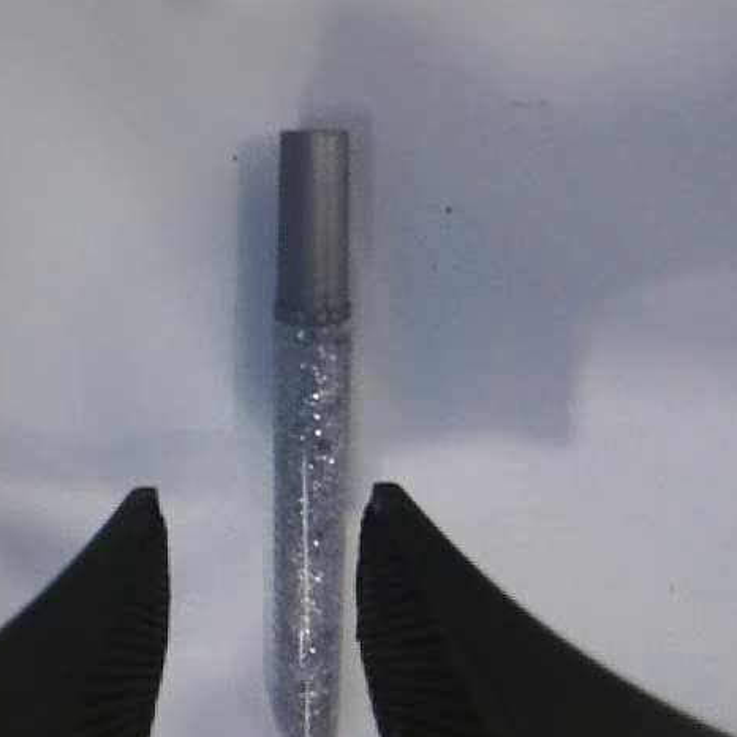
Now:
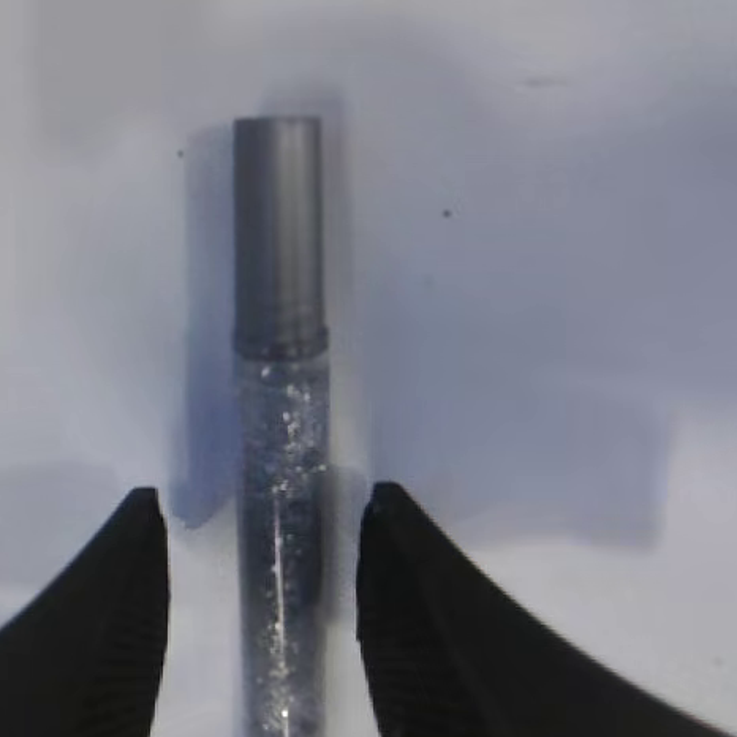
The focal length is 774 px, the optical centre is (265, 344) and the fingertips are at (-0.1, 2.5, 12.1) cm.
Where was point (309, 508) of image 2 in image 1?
[333, 448]
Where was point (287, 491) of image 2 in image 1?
[315, 433]
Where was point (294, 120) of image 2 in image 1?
[329, 132]
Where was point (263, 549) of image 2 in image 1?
[292, 483]
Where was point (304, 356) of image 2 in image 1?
[332, 322]
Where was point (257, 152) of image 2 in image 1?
[298, 156]
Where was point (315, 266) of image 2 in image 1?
[342, 249]
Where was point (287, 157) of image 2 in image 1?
[322, 160]
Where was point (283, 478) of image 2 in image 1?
[313, 423]
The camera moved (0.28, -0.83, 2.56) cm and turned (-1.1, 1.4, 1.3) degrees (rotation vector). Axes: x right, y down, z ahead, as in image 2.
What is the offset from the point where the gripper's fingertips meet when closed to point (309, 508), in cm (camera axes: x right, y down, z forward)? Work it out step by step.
In image 1: (333, 448)
Lens distortion: small
With the camera's turn undone = (333, 448) rotated by (1.1, -1.4, -1.3) degrees = (316, 431)
Parallax in y = 431 - 508 = -77 px
Pixels from centre = 431 - 344 = 87 px
Depth = (focal length × move down - pixels from centre × move ahead) / parallax = (774 × (-0.83) - 87 × 2.56) / (-77) = (-642.42 - 222.72) / (-77) = -865.14 / (-77) = 11.2 cm
Right of the camera = (x - centre x) × depth / focal length = (309 - 265) × 11.2 / 774 = 0.6 cm
Down from the camera = (y - centre y) × depth / focal length = (508 - 344) × 11.2 / 774 = 2.4 cm
Offset = (right, down, depth) - fingertips = (0.6, 2.4, 11.2) - (-0.1, 2.5, 12.1) = (0.7, -0.1, -0.9) cm
If I closed now, would that point be between the fingertips? yes
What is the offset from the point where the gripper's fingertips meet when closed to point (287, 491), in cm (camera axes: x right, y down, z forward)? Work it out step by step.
In image 1: (315, 433)
Lens distortion: small
With the camera's turn undone = (315, 433) rotated by (1.1, -1.4, -1.3) degrees = (298, 417)
Parallax in y = 417 - 491 = -74 px
Pixels from centre = 417 - 344 = 73 px
Depth = (focal length × move down - pixels from centre × move ahead) / parallax = (774 × (-0.83) - 73 × 2.56) / (-74) = (-642.42 - 186.88) / (-74) = -829.3 / (-74) = 11.2 cm
Right of the camera = (x - centre x) × depth / focal length = (287 - 265) × 11.2 / 774 = 0.3 cm
Down from the camera = (y - centre y) × depth / focal length = (491 - 344) × 11.2 / 774 = 2.1 cm
Offset = (right, down, depth) - fingertips = (0.3, 2.1, 11.2) - (-0.1, 2.5, 12.1) = (0.4, -0.4, -0.9) cm
If I closed now, would that point be between the fingertips? yes
